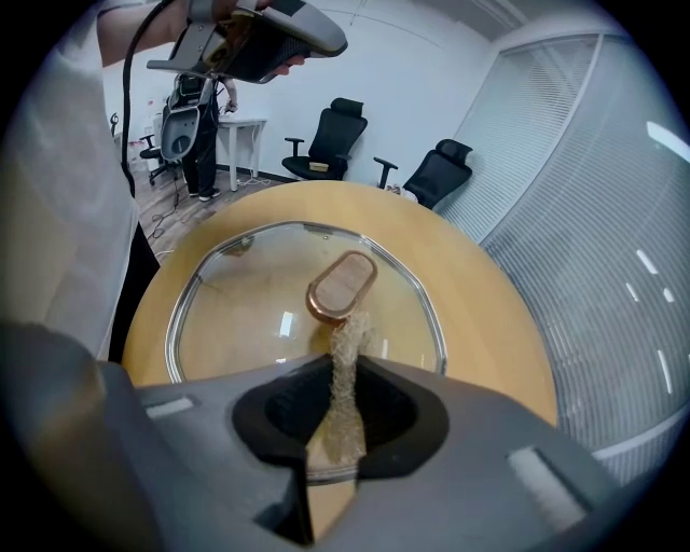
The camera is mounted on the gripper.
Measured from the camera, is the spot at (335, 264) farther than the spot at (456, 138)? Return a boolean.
False
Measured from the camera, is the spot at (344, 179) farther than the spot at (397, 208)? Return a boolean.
True
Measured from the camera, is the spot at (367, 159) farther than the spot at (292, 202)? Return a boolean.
True
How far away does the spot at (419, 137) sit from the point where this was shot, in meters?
Around 1.320 m.
